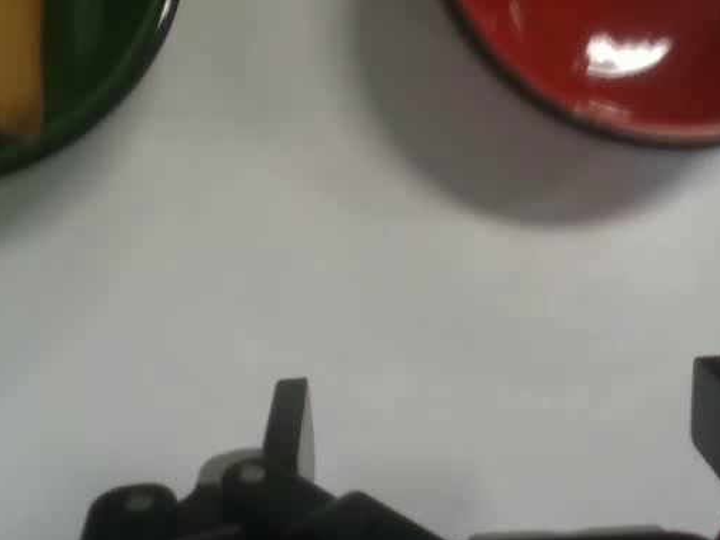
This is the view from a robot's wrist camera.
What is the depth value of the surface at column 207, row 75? Approx. 343 mm
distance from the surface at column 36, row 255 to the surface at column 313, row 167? Approx. 112 mm
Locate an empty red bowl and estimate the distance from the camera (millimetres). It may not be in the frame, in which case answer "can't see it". column 623, row 20, 346 mm
